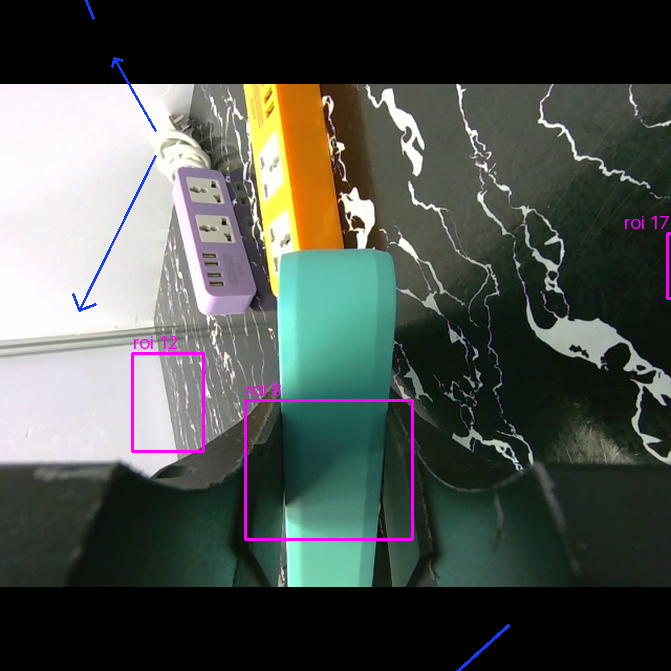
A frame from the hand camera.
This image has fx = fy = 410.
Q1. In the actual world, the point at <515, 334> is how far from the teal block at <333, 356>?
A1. 8.6 centimeters.

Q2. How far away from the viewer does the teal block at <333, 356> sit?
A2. 10.8 centimeters.

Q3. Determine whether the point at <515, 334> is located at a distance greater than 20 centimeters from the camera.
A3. No.

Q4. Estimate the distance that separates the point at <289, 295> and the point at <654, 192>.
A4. 10.6 centimeters.

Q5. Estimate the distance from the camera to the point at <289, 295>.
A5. 10.4 centimeters.

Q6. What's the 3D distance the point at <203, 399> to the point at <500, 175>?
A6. 56.2 centimeters.

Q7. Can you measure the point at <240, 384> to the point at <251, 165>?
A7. 22.8 centimeters.

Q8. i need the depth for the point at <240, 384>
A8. 46.0 centimeters.

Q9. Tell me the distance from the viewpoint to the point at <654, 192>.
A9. 11.5 centimeters.

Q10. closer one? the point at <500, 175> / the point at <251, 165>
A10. The point at <500, 175>.

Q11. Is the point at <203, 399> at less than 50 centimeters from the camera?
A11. No.

